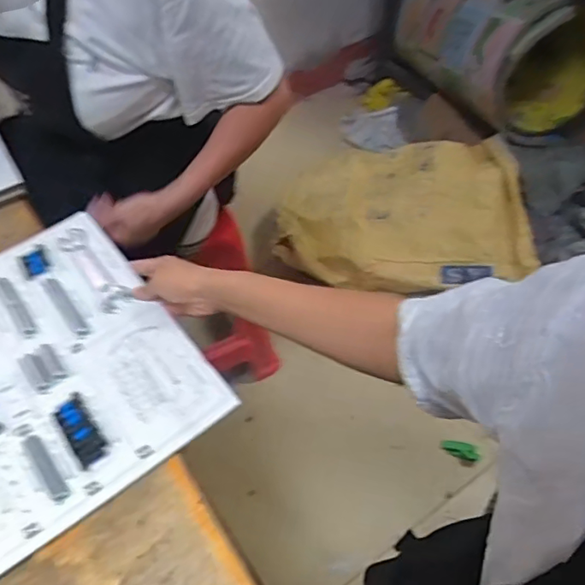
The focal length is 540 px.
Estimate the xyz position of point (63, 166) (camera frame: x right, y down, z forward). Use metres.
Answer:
(-0.348, -0.192, 0.827)

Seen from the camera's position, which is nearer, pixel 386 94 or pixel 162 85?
pixel 162 85

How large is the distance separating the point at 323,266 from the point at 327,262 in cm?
1.6

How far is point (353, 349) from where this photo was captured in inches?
21.92

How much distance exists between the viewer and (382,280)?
1.541 metres

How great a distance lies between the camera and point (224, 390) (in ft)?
1.858

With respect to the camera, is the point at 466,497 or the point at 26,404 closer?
the point at 26,404

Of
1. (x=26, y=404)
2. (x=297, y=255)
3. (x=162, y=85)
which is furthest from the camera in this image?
(x=297, y=255)

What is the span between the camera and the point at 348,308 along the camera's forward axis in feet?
1.795

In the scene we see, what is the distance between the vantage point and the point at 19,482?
1.699 feet

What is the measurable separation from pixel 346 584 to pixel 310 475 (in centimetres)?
24.6

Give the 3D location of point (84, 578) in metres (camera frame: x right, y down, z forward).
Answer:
(-0.181, 0.248, 0.472)

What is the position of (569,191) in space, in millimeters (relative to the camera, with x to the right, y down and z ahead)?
(877, -321, 1724)

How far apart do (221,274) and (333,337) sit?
5.56 inches

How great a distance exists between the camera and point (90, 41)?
0.663 meters

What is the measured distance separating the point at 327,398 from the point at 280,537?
34.0 cm

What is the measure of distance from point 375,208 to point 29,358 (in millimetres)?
1151

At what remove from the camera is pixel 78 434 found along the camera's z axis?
0.537 meters

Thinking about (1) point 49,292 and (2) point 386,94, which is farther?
(2) point 386,94

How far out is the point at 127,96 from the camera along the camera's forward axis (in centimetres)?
71.9

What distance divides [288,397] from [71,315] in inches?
31.87

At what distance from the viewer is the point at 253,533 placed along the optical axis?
46.33 inches

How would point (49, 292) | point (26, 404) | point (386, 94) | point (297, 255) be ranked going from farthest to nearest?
point (386, 94) > point (297, 255) > point (49, 292) > point (26, 404)
